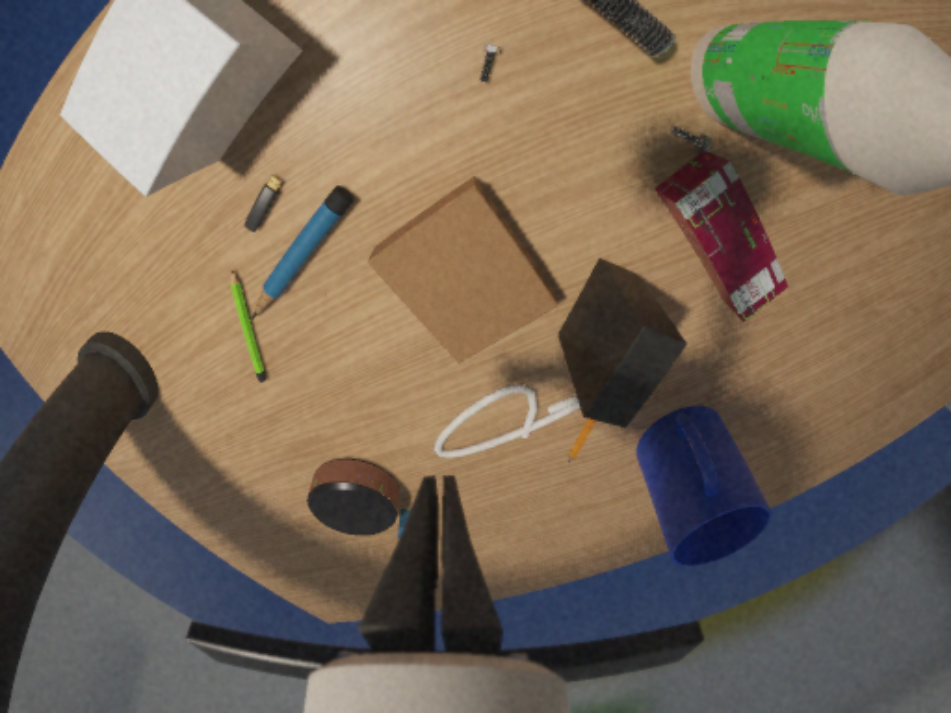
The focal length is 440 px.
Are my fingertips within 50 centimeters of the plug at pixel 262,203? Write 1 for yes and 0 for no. 1
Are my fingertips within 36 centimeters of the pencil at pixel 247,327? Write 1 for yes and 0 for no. 1
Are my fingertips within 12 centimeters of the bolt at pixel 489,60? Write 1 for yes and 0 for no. 0
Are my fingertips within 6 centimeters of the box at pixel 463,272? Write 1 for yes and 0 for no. 0
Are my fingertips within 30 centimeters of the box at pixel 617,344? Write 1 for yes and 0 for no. 1
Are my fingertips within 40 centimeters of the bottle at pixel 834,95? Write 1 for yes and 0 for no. 1
